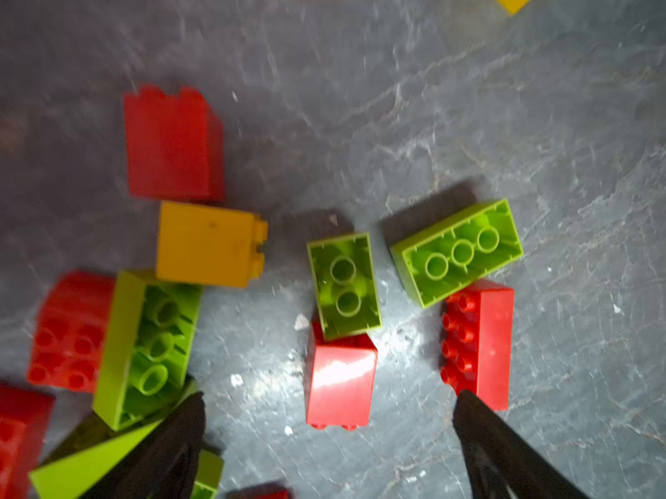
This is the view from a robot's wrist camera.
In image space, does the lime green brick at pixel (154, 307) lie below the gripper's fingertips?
No
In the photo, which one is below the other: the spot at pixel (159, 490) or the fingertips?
The spot at pixel (159, 490)
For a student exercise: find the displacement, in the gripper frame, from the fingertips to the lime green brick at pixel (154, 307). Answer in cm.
Left 8 centimeters, then up 1 centimeter, then forward 4 centimeters
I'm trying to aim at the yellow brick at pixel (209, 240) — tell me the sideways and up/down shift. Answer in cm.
Left 5 centimeters, then up 3 centimeters
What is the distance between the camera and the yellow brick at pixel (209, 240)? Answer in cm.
12 centimeters
